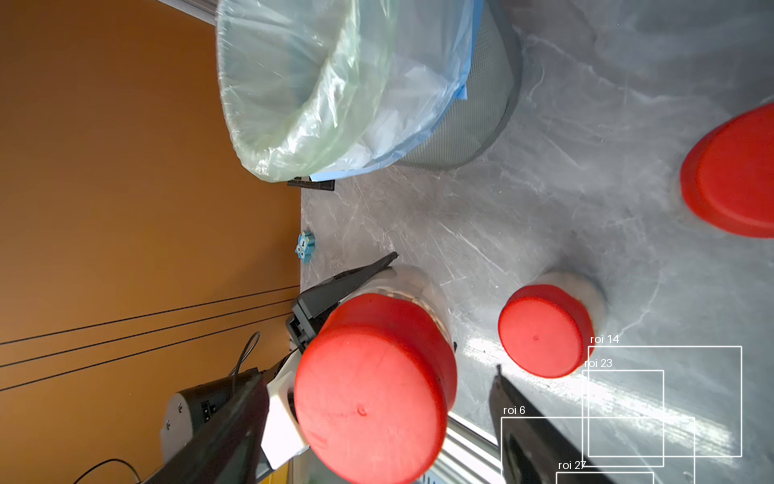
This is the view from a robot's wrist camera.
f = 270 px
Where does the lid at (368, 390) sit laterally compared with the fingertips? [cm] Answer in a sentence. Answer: The side offset from the fingertips to the lid at (368, 390) works out to 0.4 cm to the left.
